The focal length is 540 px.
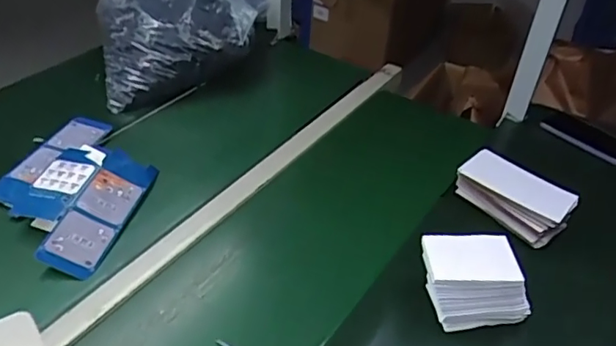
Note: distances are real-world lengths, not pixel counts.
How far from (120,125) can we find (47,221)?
28.5cm

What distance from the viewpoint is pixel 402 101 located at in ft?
3.59

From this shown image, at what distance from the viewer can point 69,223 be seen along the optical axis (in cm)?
75.0

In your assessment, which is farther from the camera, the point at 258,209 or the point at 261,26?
the point at 261,26

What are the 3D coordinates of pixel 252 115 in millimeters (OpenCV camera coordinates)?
(-122, -127, 1198)

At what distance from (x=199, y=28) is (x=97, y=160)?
1.033 feet

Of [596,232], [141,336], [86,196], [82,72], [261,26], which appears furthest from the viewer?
[261,26]

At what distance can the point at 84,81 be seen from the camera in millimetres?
1022

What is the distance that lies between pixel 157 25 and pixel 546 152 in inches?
29.06

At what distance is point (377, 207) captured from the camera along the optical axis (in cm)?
109.6

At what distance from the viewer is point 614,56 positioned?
1372 millimetres

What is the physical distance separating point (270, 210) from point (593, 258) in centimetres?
57.0

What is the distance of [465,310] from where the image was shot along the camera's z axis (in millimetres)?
659

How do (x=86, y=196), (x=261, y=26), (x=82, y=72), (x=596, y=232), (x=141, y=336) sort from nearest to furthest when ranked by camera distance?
(x=141, y=336), (x=86, y=196), (x=596, y=232), (x=82, y=72), (x=261, y=26)

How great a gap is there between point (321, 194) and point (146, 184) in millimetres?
304

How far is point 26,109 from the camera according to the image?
0.95 meters

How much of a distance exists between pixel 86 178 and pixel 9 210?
11.2 cm

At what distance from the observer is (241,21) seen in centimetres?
103.9

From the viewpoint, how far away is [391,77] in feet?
3.99

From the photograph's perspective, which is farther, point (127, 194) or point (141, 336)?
point (127, 194)

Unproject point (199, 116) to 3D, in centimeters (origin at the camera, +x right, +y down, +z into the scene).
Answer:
(-22.0, -11.4, 110.5)

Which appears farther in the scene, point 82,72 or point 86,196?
point 82,72

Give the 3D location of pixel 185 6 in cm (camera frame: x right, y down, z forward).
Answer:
(-23.5, -31.7, 103.8)
